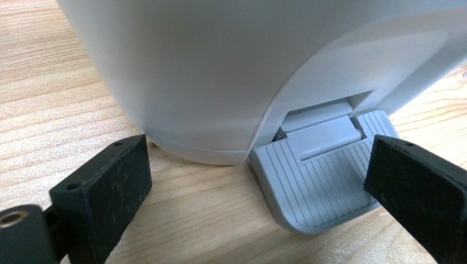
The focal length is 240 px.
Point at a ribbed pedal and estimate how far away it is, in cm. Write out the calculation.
Pixel: (318, 182)
Edges: (263, 190), (395, 133)
Apparent size = sqrt((395 - 263)^2 + (190 - 133)^2) = 144 px
True size ≈ 6.2 cm
Distance = focal length * true size / apparent size = 240 * 6.2 / 144 = 10.3 cm
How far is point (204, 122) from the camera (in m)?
0.07
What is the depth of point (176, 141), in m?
0.09
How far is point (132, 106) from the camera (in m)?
0.08
